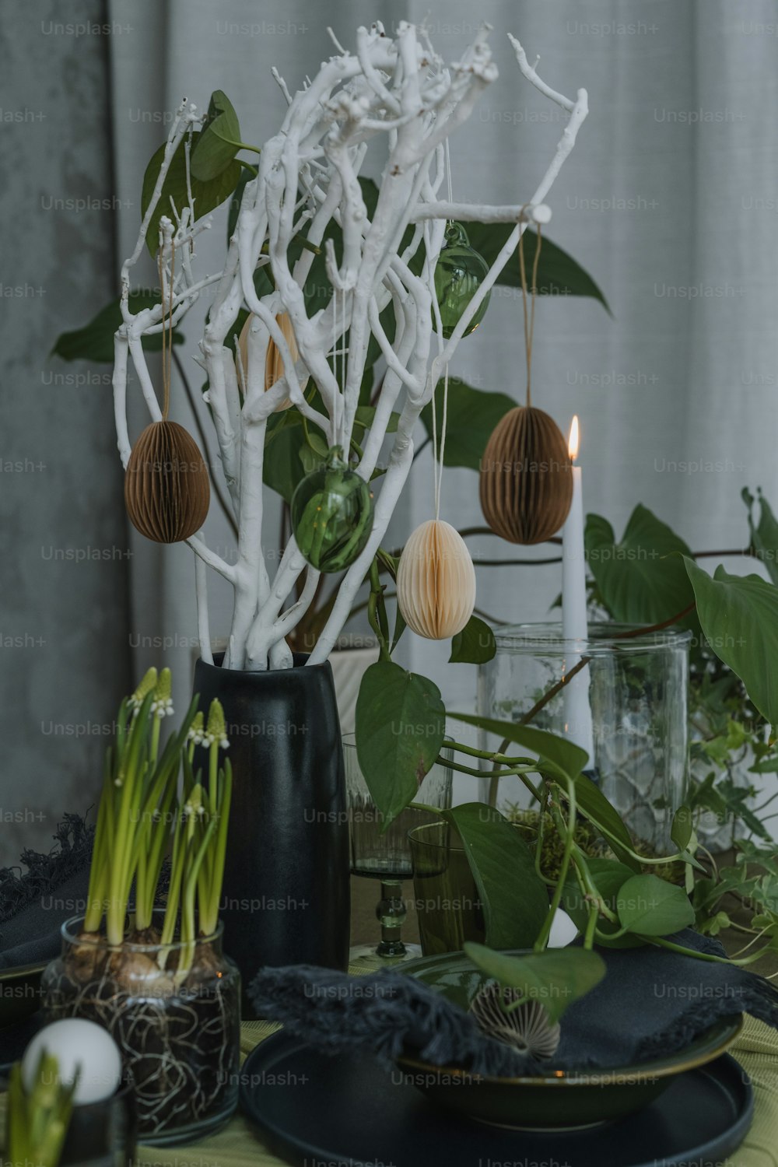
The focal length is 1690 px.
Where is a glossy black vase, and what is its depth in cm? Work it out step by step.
Location: (282, 818)
Opposite edges: (251, 1014), (275, 671)
Size in the image = sqrt((275 - 251)**2 + (1014 - 671)**2) = 344 px
True size ~ 19.3 cm
Distance = focal length * true size / size in the image = 1690 * 19.3 / 344 = 94.8 cm
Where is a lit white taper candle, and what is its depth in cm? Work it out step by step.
Location: (576, 611)
Opposite edges: (572, 419), (590, 765)
Size in the image = sqrt((590 - 572)**2 + (765 - 419)**2) = 346 px
True size ~ 22.5 cm
Distance = focal length * true size / size in the image = 1690 * 22.5 / 346 = 109.9 cm
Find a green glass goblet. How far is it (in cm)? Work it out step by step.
Location: (387, 853)
Opposite edges: (352, 734), (383, 965)
Size in the image = sqrt((383 - 352)**2 + (965 - 734)**2) = 233 px
True size ~ 14.9 cm
Distance = focal length * true size / size in the image = 1690 * 14.9 / 233 = 108.1 cm
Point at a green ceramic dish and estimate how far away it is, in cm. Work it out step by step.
Location: (555, 1085)
Opposite edges: (401, 1057), (719, 1055)
Size in the image = sqrt((719 - 401)**2 + (1057 - 1055)**2) = 318 px
True size ~ 15.1 cm
Distance = focal length * true size / size in the image = 1690 * 15.1 / 318 = 80.2 cm
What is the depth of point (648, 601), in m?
1.45
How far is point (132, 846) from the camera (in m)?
0.85
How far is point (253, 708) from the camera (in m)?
0.94
